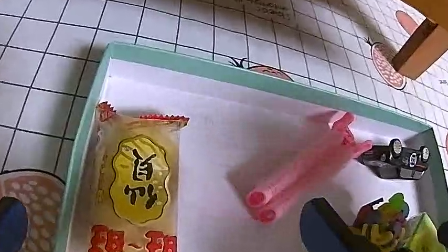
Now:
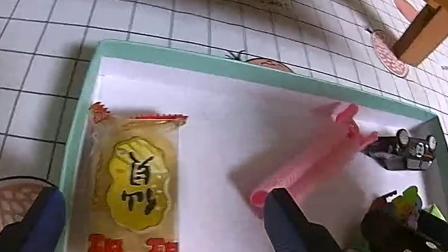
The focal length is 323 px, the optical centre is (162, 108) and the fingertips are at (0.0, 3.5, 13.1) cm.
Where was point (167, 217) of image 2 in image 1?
[167, 211]
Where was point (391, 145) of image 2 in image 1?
[384, 153]
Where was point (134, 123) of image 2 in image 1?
[138, 122]
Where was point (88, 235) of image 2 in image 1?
[91, 226]
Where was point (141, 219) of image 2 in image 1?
[142, 212]
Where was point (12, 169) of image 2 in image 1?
[20, 162]
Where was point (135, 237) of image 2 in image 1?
[136, 229]
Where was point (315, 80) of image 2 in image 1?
[313, 89]
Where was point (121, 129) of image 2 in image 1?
[126, 128]
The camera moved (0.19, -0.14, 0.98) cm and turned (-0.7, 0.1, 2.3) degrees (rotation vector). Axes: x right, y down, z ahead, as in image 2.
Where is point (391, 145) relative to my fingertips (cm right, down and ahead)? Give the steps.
Same point in image 1: (384, 153)
Lens distortion: too large to triangulate
Depth by eye ≈ 18.7 cm
Right of the camera ≈ 16.3 cm
Down from the camera ≈ 2.6 cm
Offset = (right, down, depth) − fingertips = (16.3, 2.6, 18.7) − (0.0, 3.5, 13.1) = (16.3, -0.9, 5.6) cm
If I closed now, would that point be between the fingertips? no
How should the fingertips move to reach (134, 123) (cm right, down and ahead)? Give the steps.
Same point in image 1: (138, 122)
Lens distortion: small
Corrected for the turn = (138, 122) rotated by (0.7, -0.1, -2.3) degrees = (138, 119)
Disparity in x = 138 − 134 = 4 px, too small to triangulate
Depth by eye ≈ 15.6 cm
Right of the camera = (x − centre x) × depth ÷ focal length = (134 − 162) × 15.6 ÷ 323 = -1.4 cm
Down from the camera = (y − centre y) × depth ÷ focal length = (123 − 108) × 15.6 ÷ 323 = 0.7 cm
Offset = (right, down, depth) − fingertips = (-1.4, 0.7, 15.6) − (0.0, 3.5, 13.1) = (-1.4, -2.8, 2.5) cm
If I closed now, would that point be between the fingertips? no
